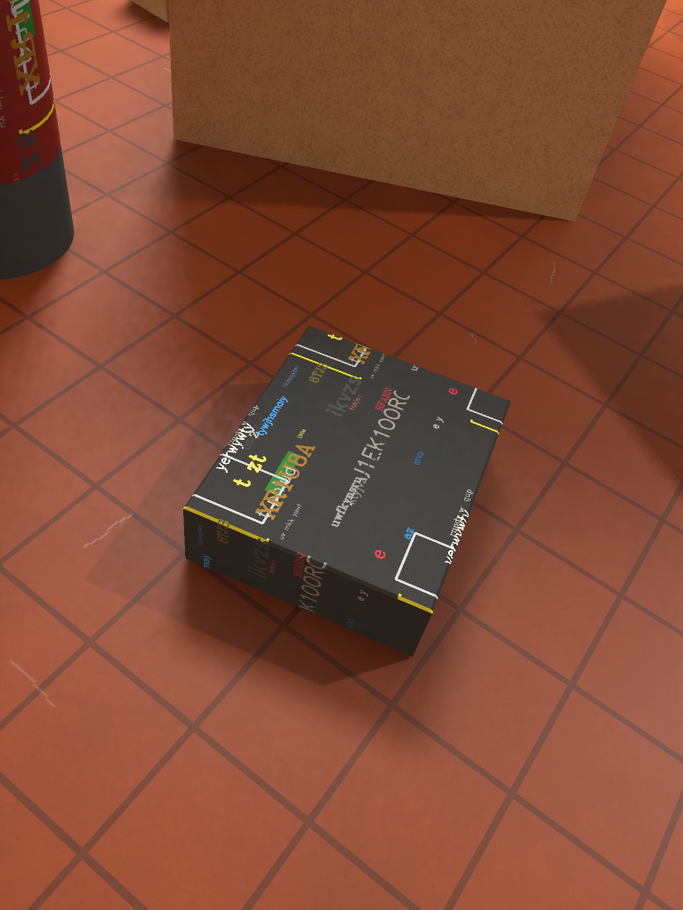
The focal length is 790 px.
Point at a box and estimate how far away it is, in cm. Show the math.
Location: (348, 487)
Endpoints: (229, 441), (462, 529)
Apparent size = sqrt((462 - 229)^2 + (529 - 441)^2) = 249 px
Physical size: about 7.3 cm
Depth = focal length * physical size / apparent size = 790 * 7.3 / 249 = 23.2 cm
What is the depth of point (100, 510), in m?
0.24
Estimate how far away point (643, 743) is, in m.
0.22
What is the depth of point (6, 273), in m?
0.30
